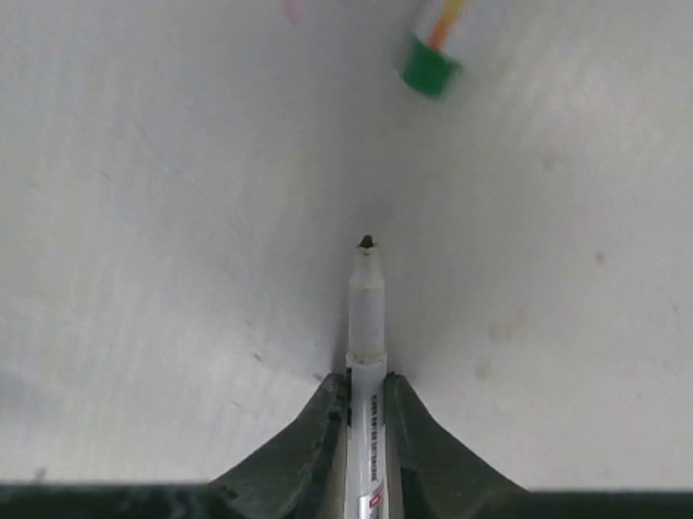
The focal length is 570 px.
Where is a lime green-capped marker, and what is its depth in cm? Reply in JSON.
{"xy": [448, 34], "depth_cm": 9.5}
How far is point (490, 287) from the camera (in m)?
0.13
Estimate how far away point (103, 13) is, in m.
0.10
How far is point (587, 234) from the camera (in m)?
0.12
